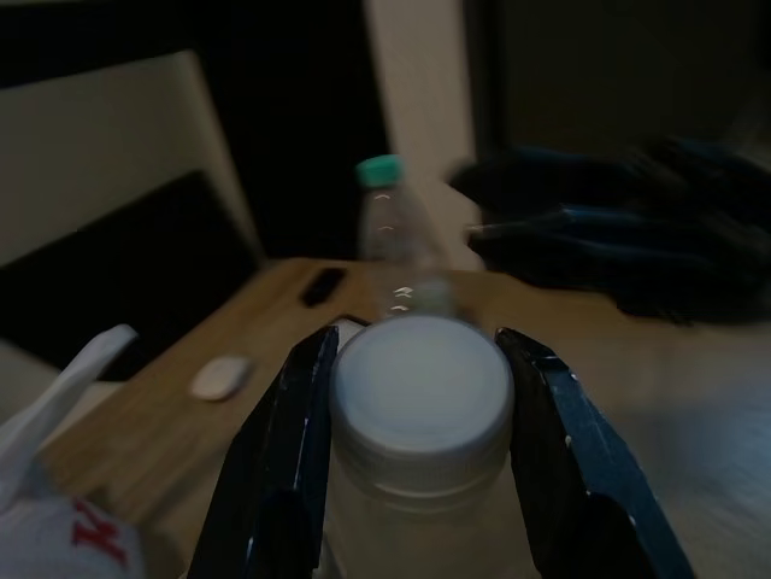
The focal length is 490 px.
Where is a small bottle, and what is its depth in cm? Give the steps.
Location: (400, 244)
Opposite edges: (361, 254), (430, 230)
Size in the image = √((430 - 361)² + (254 - 230)²) = 73 px
Actual size ≈ 5.9 cm
Distance = focal length · actual size / size in the image = 490 · 5.9 / 73 = 39.6 cm
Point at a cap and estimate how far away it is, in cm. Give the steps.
Location: (378, 171)
Opposite edges: (358, 175), (401, 169)
Size in the image = √((401 - 358)² + (175 - 169)²) = 43 px
Actual size ≈ 3.3 cm
Distance = focal length · actual size / size in the image = 490 · 3.3 / 43 = 37.6 cm
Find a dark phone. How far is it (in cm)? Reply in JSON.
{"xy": [328, 280], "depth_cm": 66.6}
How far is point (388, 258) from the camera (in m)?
0.388
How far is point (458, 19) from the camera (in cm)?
77.6
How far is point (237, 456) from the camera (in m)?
0.071
